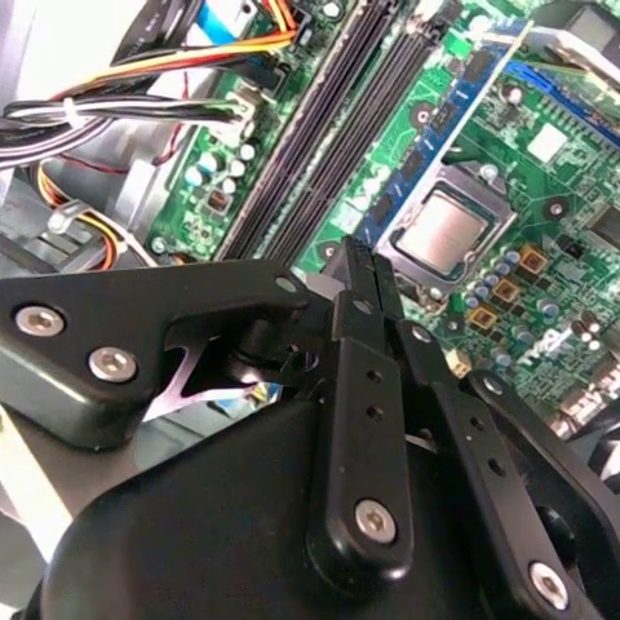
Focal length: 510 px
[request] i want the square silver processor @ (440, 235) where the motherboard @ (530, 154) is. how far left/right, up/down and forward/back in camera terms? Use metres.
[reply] 0.036 m right, 0.034 m up, 0.015 m back
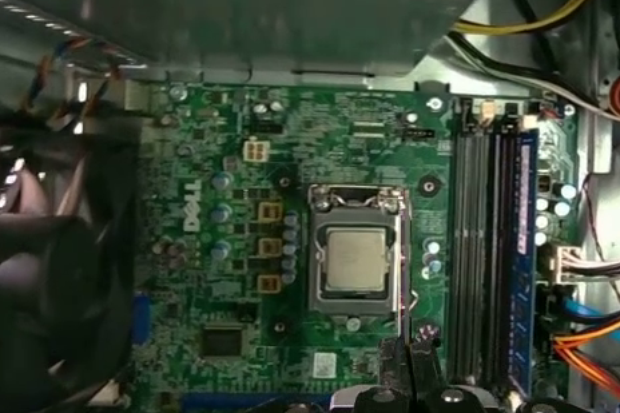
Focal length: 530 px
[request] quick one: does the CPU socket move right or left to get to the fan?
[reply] Left
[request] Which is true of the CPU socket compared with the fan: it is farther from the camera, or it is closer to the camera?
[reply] Farther
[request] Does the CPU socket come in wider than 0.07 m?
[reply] No
